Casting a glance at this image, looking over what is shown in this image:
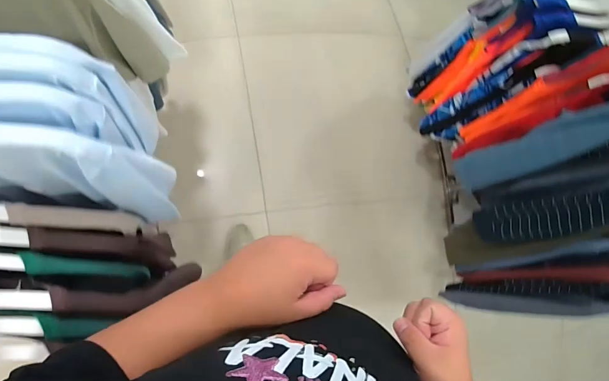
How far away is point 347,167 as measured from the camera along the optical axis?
5.301 ft

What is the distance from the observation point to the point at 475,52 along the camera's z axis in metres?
1.082

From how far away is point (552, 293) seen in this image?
791 mm

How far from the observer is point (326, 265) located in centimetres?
36.9

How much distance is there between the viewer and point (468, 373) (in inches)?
14.10

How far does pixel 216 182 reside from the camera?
4.998ft

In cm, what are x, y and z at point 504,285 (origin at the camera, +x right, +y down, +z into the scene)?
(57.7, 23.4, 95.9)

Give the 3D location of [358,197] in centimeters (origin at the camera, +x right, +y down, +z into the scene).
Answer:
(23.0, 2.4, 162.7)

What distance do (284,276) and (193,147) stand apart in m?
1.321

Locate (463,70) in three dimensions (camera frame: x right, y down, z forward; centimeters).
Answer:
(54.7, -41.9, 118.1)

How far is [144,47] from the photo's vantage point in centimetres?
51.3

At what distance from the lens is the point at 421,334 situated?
1.190ft

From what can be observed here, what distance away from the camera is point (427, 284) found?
1596 mm

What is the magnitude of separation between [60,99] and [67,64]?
0.146ft
